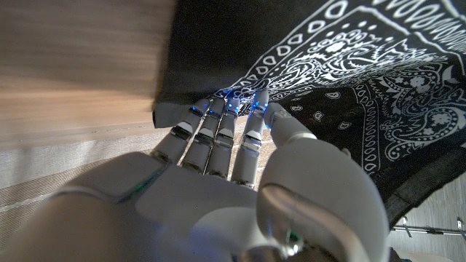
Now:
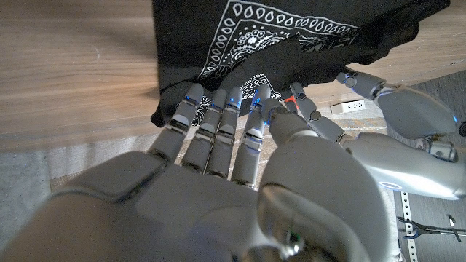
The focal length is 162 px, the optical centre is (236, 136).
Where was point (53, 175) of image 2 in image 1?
out of view
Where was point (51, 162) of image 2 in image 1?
out of view
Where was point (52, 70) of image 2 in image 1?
out of view
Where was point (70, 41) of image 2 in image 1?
out of view
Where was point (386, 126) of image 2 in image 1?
hidden
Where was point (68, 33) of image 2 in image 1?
out of view
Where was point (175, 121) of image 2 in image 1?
on the gripper
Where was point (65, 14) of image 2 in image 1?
out of view
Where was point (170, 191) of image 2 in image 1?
on the gripper
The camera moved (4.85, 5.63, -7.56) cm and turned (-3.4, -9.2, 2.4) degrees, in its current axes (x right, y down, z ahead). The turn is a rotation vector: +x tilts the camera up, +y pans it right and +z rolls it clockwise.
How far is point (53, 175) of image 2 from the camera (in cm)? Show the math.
Match in image 1: out of view, so can't triangulate
Estimated depth ≈ 63.4 cm
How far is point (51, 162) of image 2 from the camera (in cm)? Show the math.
Match in image 1: out of view, so can't triangulate
Estimated depth ≈ 63.4 cm
